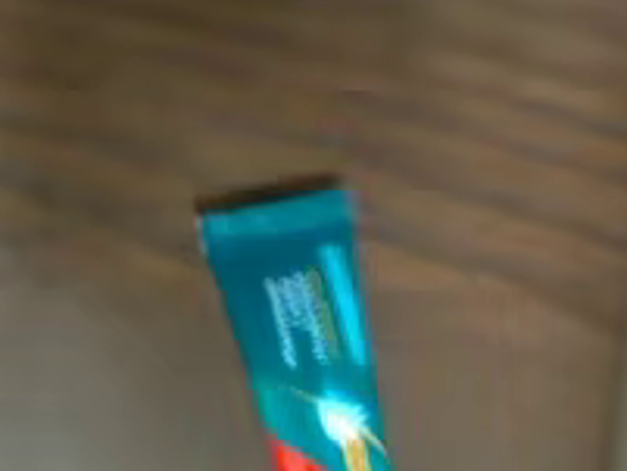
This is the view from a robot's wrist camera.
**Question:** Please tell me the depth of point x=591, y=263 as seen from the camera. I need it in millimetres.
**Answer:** 254 millimetres

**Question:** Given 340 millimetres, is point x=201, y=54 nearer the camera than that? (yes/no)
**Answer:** yes

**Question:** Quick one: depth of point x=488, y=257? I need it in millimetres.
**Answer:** 248 millimetres

